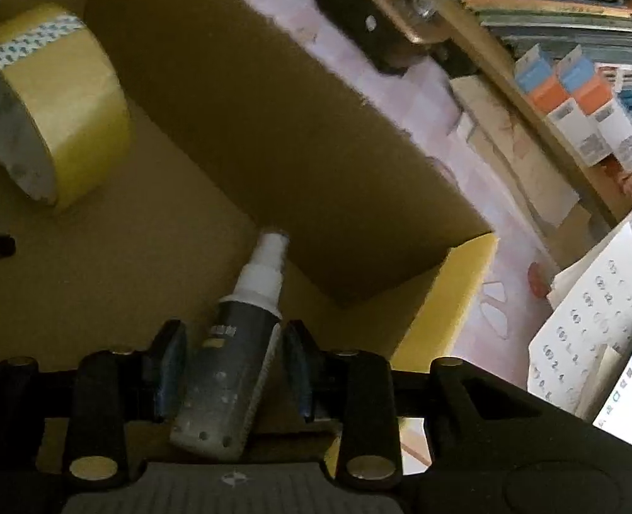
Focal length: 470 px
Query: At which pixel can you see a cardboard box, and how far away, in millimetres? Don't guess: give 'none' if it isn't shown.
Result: <280, 128>, 206 mm
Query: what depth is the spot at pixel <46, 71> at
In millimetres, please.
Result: 148
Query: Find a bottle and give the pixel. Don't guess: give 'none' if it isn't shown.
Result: <229, 368>
